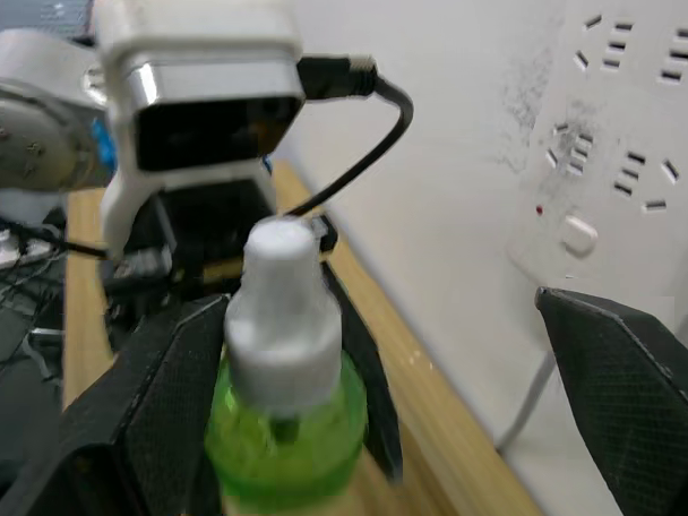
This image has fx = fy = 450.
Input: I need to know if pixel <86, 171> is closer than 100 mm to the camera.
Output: No
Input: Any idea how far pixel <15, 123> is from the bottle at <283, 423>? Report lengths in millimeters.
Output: Approximately 180 mm
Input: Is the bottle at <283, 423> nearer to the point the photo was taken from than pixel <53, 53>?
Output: Yes
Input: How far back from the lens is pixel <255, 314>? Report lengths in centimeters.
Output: Approximately 9.0 cm
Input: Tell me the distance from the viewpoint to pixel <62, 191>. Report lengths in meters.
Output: Approximately 0.222 m
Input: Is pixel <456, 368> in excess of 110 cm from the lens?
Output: No
